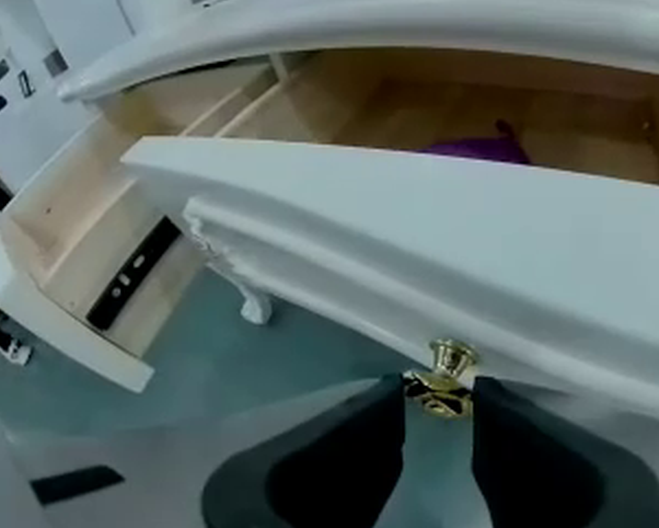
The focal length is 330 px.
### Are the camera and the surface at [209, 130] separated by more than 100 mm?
yes

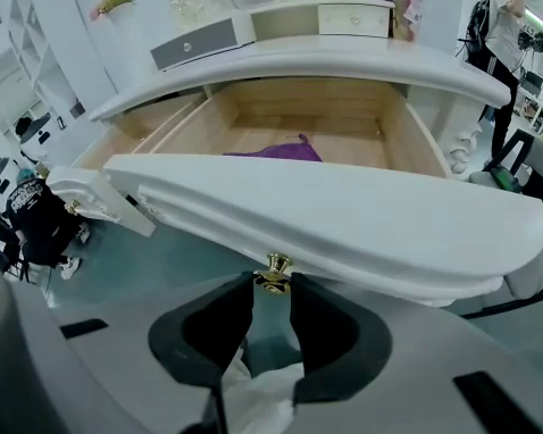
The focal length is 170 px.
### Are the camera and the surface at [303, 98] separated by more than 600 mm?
no

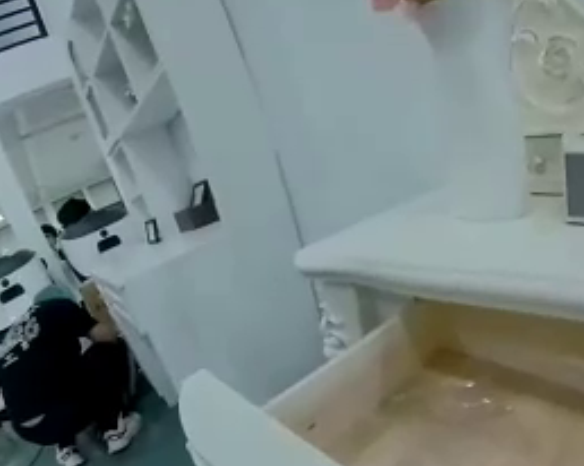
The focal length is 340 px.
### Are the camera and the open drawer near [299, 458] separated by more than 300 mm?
no

